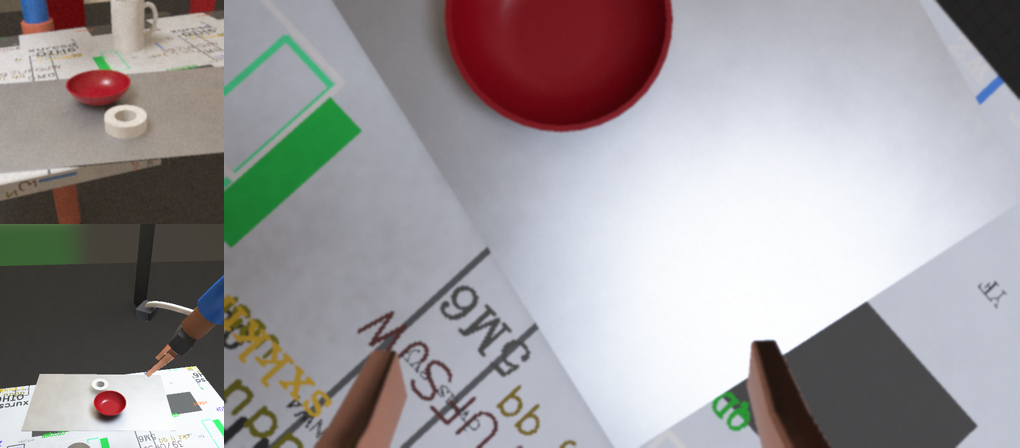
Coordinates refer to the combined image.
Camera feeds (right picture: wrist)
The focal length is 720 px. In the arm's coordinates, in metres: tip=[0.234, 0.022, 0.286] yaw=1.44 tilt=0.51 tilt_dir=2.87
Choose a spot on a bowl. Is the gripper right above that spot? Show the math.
Bowl: pixel (558, 56)
Spot straight below the gripper: (570, 270)
Error right in the picture ≈ -0.002 m
Error up in the picture ≈ 0.109 m
Picture right, in the arm's axes = (cos(yaw), sin(yaw)) = (cos(1.44), sin(1.44)) = (0.130, 0.991)
Picture up, in the arm's axes = (-sin(yaw), cos(yaw)) = (-0.991, 0.130)
Move = error right × picture right + error up × picture up = -0.002 × (0.130, 0.991) + 0.109 × (-0.991, 0.130) = (-0.108, 0.012) m
Goal = tip + move = (0.234, 0.022) + (-0.108, 0.012) = (0.126, 0.034) m
Length of the move = √((-0.108)² + 0.012²) = 0.109 m
Lined up (within 0.02 m)? 0.109 ≥ 0.02, so no
